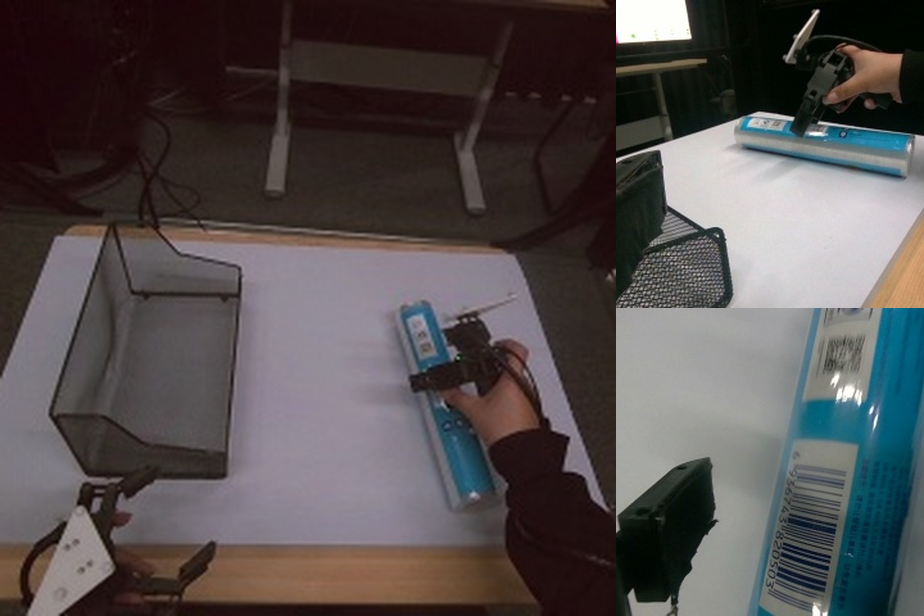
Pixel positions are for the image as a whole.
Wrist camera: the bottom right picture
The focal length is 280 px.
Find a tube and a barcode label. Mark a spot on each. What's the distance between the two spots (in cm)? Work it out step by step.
Tube: pixel (863, 424), depth ≈ 9.4 cm
Barcode label: pixel (814, 525), depth ≈ 9.3 cm
Gap across the image ≈ 3.8 cm
Depth gap = 9.4 - 9.3 = 0.1 cm
Distance = √(gap across the image² + depth gap²) = √(3.8² + 0.1²) = 3.8 cm
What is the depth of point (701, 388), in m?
0.168
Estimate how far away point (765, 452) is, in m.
0.159
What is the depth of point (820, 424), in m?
0.099
